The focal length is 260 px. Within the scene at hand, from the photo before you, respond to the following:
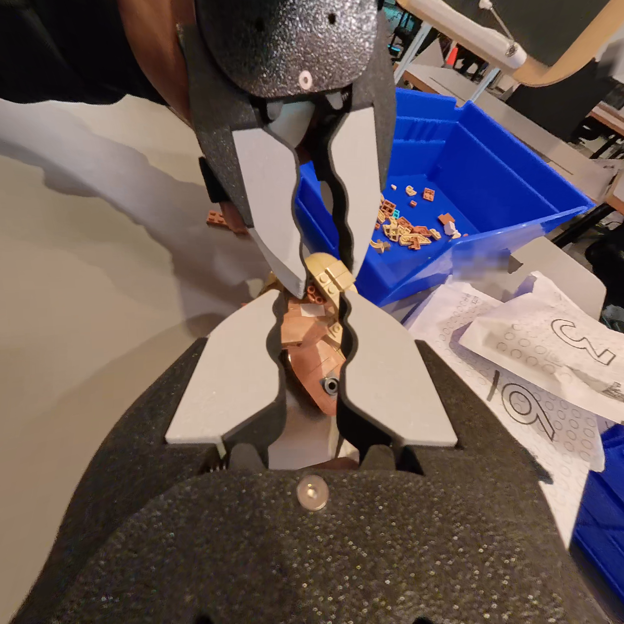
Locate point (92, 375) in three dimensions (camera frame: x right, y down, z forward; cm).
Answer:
(-13.0, 3.8, 15.6)

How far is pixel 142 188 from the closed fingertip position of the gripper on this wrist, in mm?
216

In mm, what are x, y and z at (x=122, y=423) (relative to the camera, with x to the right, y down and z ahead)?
(-47, 28, 65)

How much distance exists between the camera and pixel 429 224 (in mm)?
357

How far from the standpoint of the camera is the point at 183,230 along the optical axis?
0.766ft

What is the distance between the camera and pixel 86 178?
231 mm

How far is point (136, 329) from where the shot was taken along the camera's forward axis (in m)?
0.177

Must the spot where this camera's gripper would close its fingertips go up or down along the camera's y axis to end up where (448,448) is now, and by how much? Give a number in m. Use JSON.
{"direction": "down", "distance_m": 0.042}

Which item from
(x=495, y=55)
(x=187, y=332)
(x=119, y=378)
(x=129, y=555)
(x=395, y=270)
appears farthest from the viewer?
(x=495, y=55)

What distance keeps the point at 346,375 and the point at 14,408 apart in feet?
0.590

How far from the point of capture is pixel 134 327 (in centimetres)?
17.7

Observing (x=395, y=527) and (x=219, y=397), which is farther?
(x=219, y=397)

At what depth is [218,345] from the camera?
90 millimetres

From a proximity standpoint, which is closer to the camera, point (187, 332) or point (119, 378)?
point (119, 378)

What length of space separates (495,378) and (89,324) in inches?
10.97

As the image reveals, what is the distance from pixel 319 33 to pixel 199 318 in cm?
17.1

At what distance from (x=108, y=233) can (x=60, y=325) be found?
3.30 inches

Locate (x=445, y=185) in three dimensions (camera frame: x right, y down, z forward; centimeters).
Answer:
(20.9, -19.7, 40.9)

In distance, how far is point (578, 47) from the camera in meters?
0.312

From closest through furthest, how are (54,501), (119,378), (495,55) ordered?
1. (54,501)
2. (119,378)
3. (495,55)

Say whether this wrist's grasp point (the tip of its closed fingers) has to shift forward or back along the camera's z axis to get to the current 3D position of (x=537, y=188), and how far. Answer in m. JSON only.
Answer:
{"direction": "forward", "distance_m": 0.183}

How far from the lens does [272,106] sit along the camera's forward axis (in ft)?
0.371

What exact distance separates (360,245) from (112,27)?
0.541ft

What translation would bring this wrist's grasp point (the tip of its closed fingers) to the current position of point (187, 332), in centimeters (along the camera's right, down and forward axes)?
(-8.8, 2.4, 4.2)

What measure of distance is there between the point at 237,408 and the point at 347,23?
152 mm

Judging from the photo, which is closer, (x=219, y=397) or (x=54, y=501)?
(x=219, y=397)

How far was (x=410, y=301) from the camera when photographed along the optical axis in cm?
27.0
